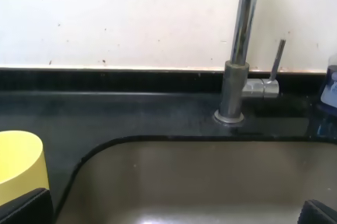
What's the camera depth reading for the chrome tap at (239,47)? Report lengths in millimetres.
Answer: 377
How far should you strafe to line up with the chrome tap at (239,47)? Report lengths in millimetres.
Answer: right by 88
